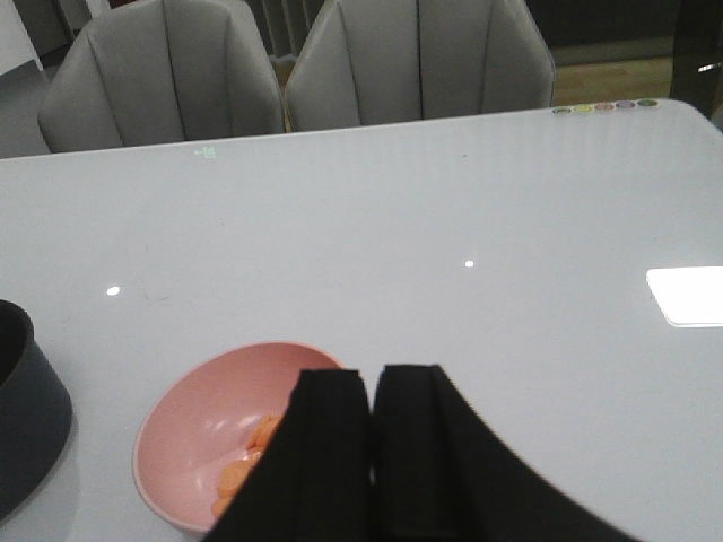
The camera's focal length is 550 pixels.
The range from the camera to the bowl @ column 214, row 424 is 37.7cm.
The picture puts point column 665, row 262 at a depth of 49.2cm.
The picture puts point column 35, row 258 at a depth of 65.0cm.
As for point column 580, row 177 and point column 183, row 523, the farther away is point column 580, row 177.
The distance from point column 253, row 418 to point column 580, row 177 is 45.2cm.
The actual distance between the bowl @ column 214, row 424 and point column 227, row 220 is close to 32.9cm.
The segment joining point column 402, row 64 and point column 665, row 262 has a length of 72.2cm.
